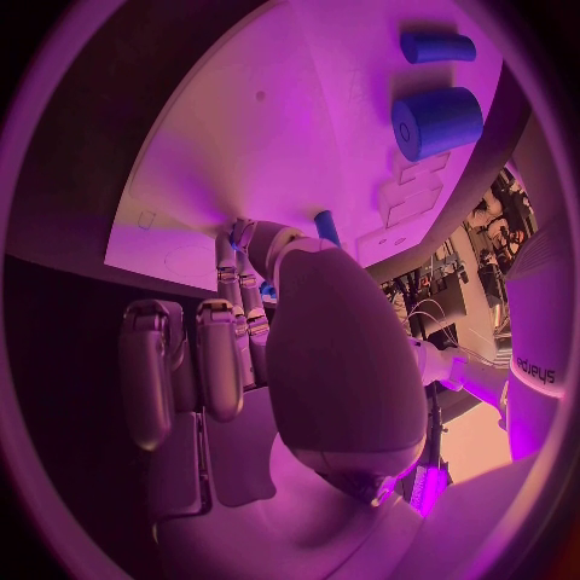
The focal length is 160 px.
1. I need to know if the spot at (326, 170) is closer than 6 cm to the camera.
No.
2. I need to know if the spot at (367, 230) is closer than 49 cm to the camera.
Yes.
3. I need to know if the spot at (253, 210) is closer than 20 cm to the camera.
Yes.
4. I need to know if the spot at (381, 190) is closer than 7.6 cm to the camera.
No.
5. I need to know if the spot at (332, 132) is closer than 4 cm to the camera.
No.
6. I need to know if the spot at (396, 260) is closer than 70 cm to the camera.
Yes.
7. Guess how far the spot at (237, 197) is from the lens. I need it in centimeters.
10.4 cm.
8. What is the Euclidean distance between the spot at (237, 197) and the spot at (253, 210), in centimeters?
1.6 cm.
